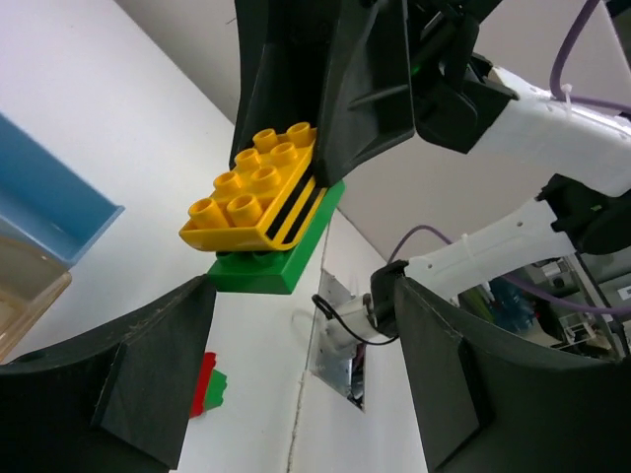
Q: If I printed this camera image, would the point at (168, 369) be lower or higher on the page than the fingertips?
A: Lower.
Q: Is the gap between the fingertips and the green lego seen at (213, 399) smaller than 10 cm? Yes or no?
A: No.
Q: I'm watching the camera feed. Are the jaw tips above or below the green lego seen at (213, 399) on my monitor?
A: Above.
